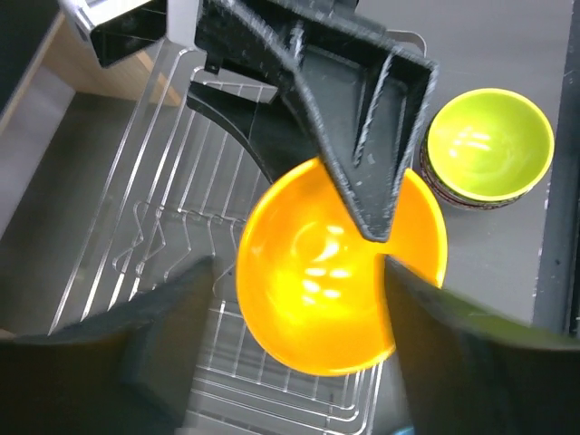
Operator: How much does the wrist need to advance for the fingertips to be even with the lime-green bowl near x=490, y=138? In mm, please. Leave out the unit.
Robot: 225
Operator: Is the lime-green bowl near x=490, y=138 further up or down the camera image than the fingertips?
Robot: Up.
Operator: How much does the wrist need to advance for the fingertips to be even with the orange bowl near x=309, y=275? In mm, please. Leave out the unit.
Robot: 23
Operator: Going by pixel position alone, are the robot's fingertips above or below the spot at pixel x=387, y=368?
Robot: Above.
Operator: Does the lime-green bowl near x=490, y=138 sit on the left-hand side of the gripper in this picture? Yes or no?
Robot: No.
